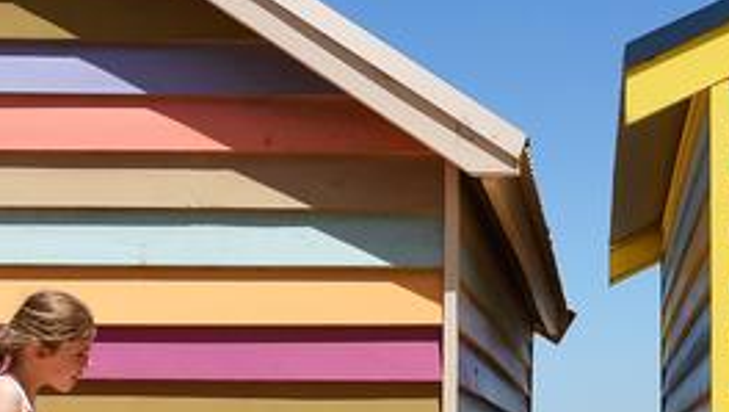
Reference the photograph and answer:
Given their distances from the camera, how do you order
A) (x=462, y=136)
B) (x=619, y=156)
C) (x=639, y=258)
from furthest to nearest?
(x=639, y=258) → (x=619, y=156) → (x=462, y=136)

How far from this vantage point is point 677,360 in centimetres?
913

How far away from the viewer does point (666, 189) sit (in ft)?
31.5

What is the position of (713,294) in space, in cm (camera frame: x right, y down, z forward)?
(123, 31, 631)

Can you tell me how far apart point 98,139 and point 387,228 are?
1066mm

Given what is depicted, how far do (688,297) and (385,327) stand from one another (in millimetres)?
2164

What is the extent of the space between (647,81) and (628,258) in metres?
4.98

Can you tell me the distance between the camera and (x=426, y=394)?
6189 mm

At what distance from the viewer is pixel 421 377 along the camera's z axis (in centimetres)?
618

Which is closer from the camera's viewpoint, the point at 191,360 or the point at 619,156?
the point at 191,360

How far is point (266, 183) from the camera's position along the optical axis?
6310 millimetres

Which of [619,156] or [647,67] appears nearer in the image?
[647,67]

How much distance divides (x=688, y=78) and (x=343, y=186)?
1.27m

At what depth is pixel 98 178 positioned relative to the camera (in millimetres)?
6392

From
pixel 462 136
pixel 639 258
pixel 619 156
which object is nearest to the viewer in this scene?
pixel 462 136

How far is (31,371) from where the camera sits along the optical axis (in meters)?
5.39

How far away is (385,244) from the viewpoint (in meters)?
6.24

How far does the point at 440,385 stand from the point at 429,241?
496mm

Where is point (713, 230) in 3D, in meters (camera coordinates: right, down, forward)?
(1.23, 0.09, 6.32)

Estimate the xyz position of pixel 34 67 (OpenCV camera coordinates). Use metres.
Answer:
(-1.16, -0.49, 6.47)

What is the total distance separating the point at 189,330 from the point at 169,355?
108 mm

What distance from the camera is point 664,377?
423 inches

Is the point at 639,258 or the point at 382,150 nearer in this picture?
the point at 382,150
